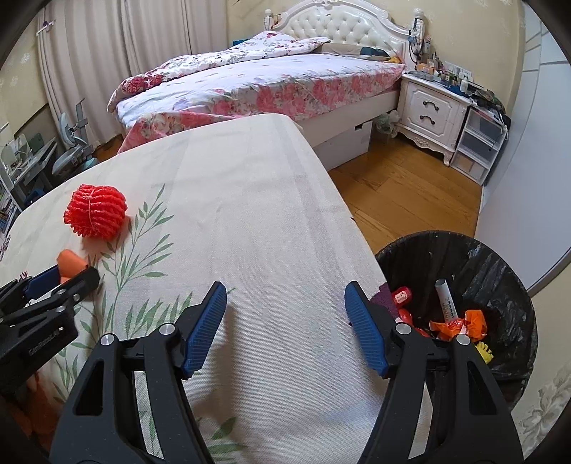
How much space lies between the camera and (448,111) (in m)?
1.04

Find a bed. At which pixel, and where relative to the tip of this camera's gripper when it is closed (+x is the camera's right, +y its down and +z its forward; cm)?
(268, 82), offset (-6.2, -52.4, 47.9)

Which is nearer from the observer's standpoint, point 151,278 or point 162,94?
point 151,278

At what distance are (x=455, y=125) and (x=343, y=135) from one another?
2.962ft

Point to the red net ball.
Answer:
[95, 210]

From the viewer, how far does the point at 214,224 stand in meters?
0.17

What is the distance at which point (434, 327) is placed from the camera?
21.9 cm

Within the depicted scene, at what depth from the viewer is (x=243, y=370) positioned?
0.10 m

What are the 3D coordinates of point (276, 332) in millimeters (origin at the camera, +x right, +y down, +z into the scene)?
(-6, 57, 113)

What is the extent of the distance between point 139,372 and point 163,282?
6.7 centimetres

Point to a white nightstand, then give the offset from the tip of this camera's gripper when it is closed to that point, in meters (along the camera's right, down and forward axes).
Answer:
(429,106), offset (1.011, -0.915, 1.006)

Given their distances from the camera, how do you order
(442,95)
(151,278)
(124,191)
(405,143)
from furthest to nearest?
(405,143)
(442,95)
(124,191)
(151,278)

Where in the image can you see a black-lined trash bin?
(499,271)

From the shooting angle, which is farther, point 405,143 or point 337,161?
point 405,143

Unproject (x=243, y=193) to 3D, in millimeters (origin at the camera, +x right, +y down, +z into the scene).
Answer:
(-38, -32, 187)

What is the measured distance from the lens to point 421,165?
4.245 ft

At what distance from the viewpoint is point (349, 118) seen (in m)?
1.03

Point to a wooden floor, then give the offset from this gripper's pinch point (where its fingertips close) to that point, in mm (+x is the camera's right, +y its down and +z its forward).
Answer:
[403,189], offset (680, -276, 1007)

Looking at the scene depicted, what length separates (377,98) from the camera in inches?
43.54

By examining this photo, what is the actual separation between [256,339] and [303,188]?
127mm

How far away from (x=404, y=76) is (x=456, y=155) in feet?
2.30

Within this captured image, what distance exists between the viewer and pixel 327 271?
5.33 inches
